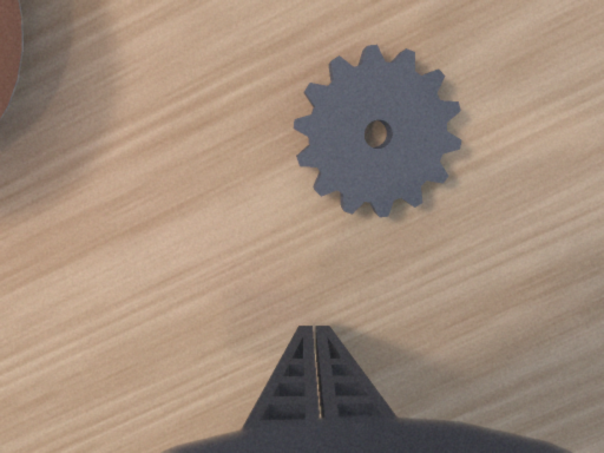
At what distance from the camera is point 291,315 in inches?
5.56

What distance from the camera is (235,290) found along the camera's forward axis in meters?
0.14

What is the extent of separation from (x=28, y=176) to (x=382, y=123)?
3.89 inches

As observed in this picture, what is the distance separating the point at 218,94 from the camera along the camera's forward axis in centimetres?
12.7

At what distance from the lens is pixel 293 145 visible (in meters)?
0.13

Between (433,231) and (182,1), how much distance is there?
0.09 meters

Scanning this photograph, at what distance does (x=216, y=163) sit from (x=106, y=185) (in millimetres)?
31

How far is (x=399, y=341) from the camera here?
144 millimetres

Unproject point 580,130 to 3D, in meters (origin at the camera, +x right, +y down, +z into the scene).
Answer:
(0.078, -0.027, 0.132)

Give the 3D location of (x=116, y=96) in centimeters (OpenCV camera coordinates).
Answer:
(-5.0, -3.5, 12.6)

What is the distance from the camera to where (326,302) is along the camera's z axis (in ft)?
0.46

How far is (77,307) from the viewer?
139 mm

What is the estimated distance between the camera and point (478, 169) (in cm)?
13.4

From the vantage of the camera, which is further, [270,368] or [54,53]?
[270,368]

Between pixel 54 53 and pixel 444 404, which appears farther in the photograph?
pixel 444 404

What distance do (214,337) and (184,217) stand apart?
38 millimetres
